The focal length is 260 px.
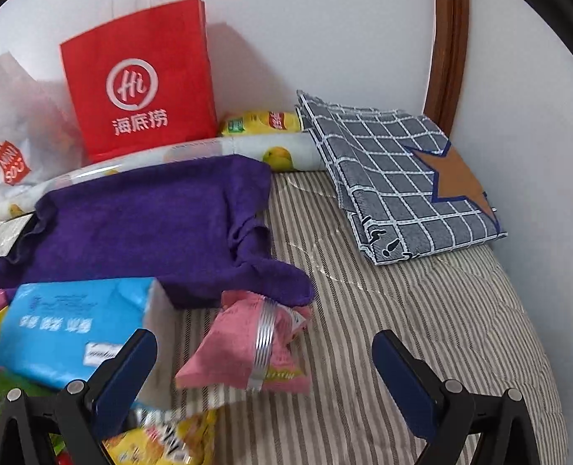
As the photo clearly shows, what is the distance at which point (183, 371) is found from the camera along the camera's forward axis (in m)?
0.120

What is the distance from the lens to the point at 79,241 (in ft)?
0.820

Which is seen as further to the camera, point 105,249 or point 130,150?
point 130,150

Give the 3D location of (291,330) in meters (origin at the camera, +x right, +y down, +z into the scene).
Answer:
(0.004, 0.066, 0.166)

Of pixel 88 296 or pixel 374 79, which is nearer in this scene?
pixel 88 296

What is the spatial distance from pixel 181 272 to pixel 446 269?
281 mm

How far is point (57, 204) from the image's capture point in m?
0.288

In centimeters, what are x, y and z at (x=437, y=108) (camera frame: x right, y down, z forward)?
(33.8, -28.3, 45.5)

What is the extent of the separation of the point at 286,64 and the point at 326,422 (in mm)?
517

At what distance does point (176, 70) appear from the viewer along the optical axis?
11.16 inches

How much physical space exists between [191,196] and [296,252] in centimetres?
15.6

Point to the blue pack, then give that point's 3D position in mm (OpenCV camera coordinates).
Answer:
(76, 327), at (-132, 57, 115)

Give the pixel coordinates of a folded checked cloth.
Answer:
(403,172)

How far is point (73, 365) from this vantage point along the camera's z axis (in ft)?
0.319

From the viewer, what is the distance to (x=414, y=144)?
0.375 metres

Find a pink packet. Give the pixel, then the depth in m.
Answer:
(252,344), 0.130 m

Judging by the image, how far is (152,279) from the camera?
6.14 inches

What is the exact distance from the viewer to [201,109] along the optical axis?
332 mm

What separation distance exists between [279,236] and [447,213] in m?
0.211

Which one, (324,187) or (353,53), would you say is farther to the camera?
(353,53)

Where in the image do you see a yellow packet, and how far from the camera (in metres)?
[168, 457], 0.079 metres
